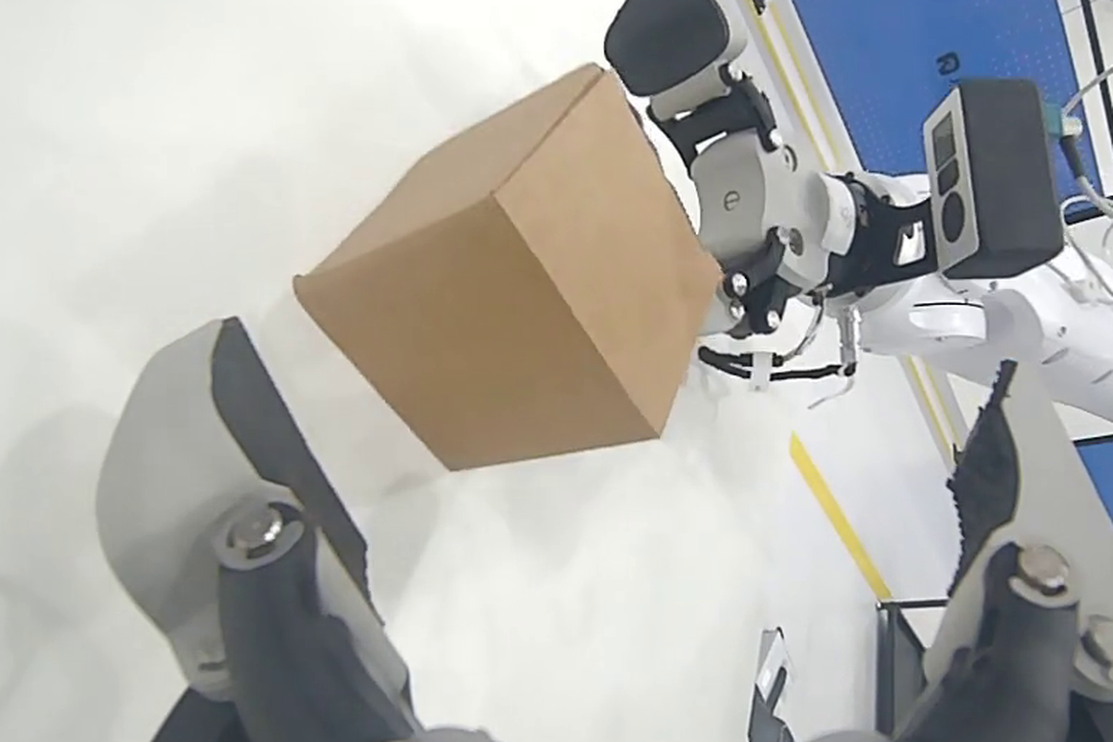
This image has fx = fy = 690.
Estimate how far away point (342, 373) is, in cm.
20.3
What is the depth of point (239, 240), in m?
0.184
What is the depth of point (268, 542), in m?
0.073
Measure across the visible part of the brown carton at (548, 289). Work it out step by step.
Real span: about 11.3 cm
Opposite edges: (375, 386), (684, 214)
Span in pixels = sqrt((684 - 375)^2 + (386 - 214)^2) = 354 px
